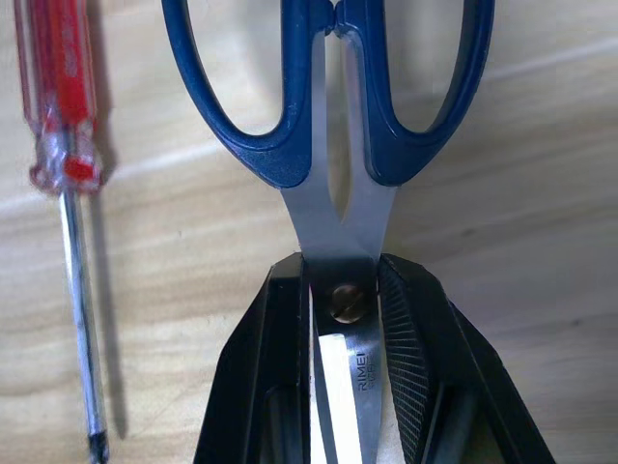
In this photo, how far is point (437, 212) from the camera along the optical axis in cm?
11.8

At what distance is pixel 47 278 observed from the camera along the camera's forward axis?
14.2 centimetres

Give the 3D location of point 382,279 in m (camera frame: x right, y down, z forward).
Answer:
(0.019, 0.011, 0.093)

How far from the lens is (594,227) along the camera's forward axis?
0.112 metres

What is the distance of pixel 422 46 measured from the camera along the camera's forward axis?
0.125 meters

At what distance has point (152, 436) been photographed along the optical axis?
0.130m

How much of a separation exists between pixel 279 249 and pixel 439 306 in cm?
6.6

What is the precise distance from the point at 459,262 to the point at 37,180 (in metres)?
0.152

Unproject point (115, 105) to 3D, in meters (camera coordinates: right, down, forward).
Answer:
(-0.074, -0.050, 0.146)

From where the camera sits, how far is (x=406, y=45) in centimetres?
12.6

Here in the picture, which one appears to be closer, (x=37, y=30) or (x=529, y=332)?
(x=529, y=332)

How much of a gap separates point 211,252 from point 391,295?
7.1 centimetres

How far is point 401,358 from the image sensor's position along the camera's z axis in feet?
0.251

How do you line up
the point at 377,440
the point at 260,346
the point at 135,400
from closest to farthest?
the point at 260,346 → the point at 377,440 → the point at 135,400

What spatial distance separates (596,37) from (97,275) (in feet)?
0.612

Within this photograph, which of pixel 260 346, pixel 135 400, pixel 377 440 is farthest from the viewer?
pixel 135 400

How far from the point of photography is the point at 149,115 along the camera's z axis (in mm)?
143

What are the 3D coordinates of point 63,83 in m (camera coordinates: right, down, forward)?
(-0.092, -0.057, 0.142)

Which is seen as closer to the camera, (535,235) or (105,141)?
(535,235)

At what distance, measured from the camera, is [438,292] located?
7.5 centimetres

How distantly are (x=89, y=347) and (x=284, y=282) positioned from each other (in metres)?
0.096

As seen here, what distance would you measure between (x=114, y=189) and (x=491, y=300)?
0.447 feet

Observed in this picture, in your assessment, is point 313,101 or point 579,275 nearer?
point 313,101
